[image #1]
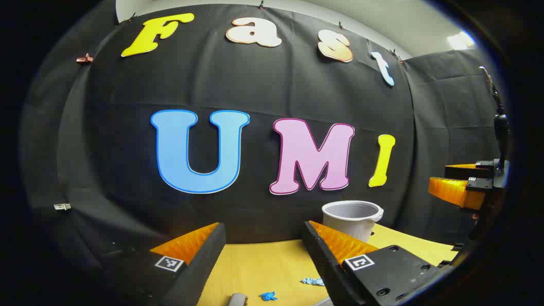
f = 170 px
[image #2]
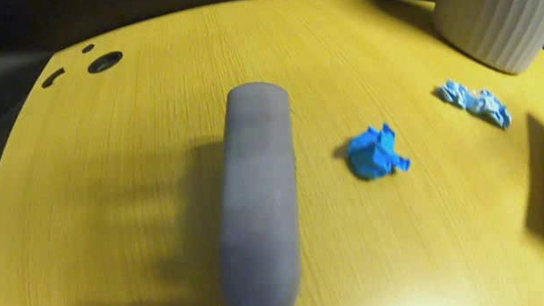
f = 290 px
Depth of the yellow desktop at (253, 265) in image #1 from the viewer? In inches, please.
19.0 inches

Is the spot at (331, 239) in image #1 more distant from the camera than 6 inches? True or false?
false

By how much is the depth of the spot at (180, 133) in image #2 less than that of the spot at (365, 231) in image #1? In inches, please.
7.8 inches

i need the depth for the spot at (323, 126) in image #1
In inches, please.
25.6 inches

